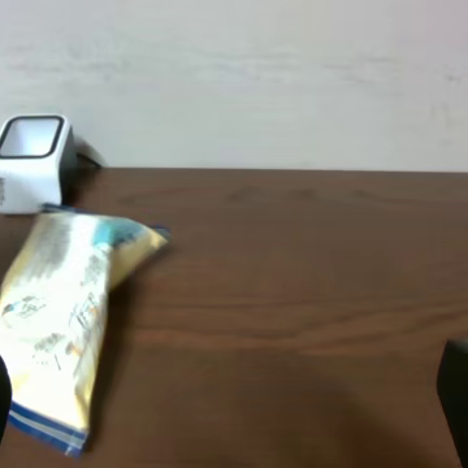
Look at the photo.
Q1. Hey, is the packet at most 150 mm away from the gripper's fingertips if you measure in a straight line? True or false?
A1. False

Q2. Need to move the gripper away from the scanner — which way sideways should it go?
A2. right

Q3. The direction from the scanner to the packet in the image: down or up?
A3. down

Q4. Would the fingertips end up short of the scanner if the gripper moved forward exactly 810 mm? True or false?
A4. False

